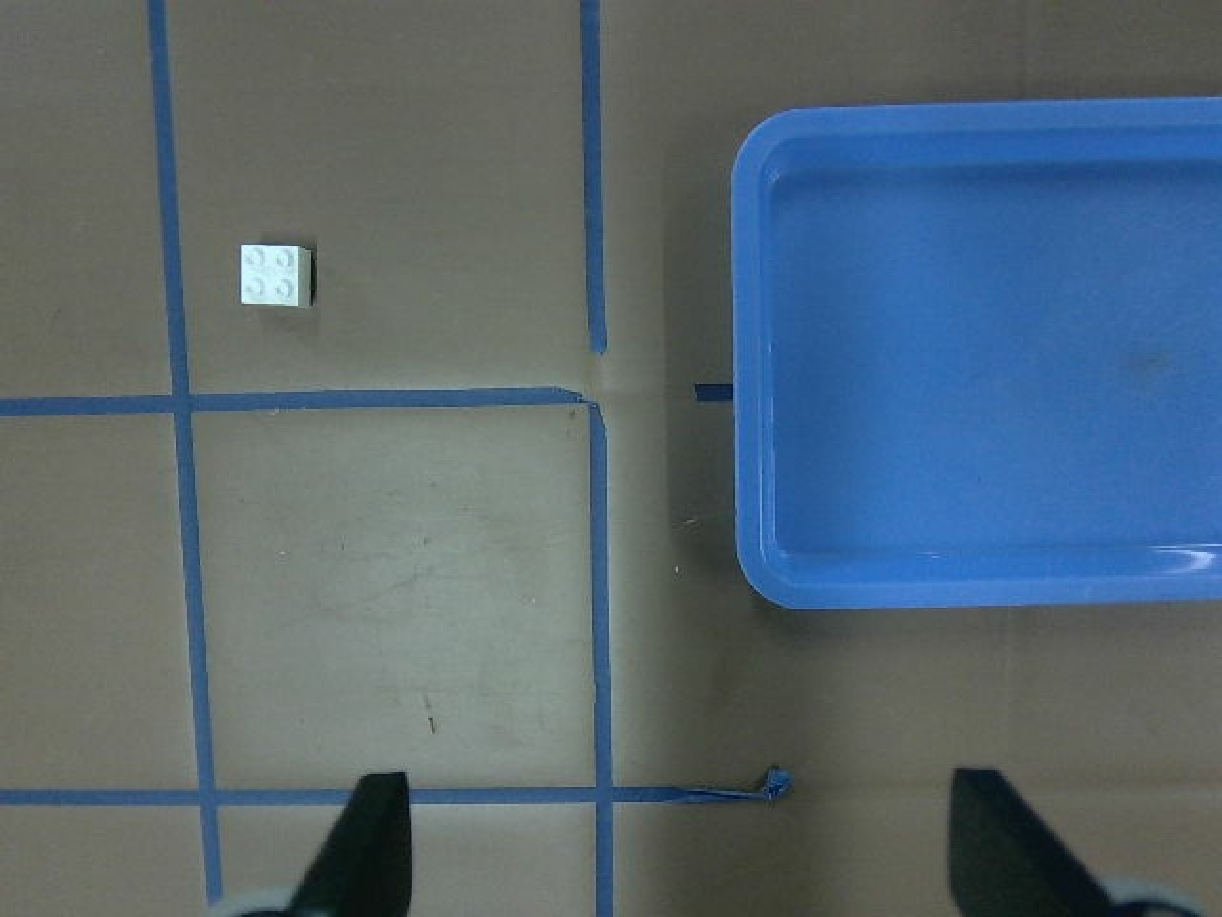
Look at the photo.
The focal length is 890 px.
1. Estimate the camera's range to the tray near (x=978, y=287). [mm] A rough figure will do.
Roughly 495 millimeters from the viewpoint.
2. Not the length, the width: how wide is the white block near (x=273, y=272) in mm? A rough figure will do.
My estimate is 36 millimeters.
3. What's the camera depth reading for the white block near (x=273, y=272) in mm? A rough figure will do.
487 millimeters.
